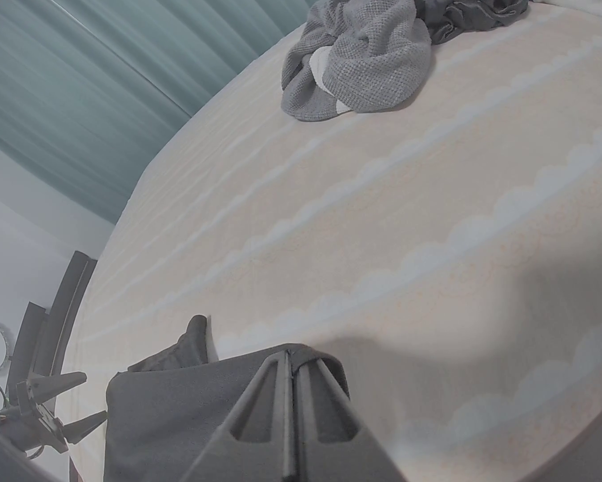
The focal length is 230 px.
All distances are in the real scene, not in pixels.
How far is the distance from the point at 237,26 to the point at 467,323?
1.53 meters

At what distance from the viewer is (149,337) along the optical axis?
0.24 metres

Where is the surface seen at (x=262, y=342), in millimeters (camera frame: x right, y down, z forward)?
(-25, 67, 144)

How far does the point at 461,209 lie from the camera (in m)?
0.11

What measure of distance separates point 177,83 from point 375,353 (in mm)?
1667

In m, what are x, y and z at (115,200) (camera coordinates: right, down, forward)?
(-1.782, -0.381, 1.809)

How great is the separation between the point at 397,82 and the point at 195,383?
27.8cm

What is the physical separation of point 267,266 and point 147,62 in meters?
1.63

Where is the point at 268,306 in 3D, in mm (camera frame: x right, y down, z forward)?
(-22, 45, 156)

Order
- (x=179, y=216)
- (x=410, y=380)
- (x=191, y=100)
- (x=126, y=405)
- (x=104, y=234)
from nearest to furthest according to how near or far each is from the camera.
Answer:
(x=410, y=380) < (x=126, y=405) < (x=179, y=216) < (x=191, y=100) < (x=104, y=234)

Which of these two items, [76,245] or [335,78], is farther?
[76,245]

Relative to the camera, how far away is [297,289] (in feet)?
0.49

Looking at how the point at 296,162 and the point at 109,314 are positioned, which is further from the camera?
the point at 109,314

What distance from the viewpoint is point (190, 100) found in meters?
1.25

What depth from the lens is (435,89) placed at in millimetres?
156

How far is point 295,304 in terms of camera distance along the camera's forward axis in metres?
0.14

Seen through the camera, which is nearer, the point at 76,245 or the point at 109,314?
the point at 109,314

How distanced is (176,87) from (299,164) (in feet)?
4.96

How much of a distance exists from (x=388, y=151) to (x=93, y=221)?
2.80 metres

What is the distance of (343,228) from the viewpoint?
150 mm

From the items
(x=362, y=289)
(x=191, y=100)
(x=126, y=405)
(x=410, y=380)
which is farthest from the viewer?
(x=191, y=100)

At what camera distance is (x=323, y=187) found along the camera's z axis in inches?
7.11

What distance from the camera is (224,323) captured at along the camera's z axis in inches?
6.82
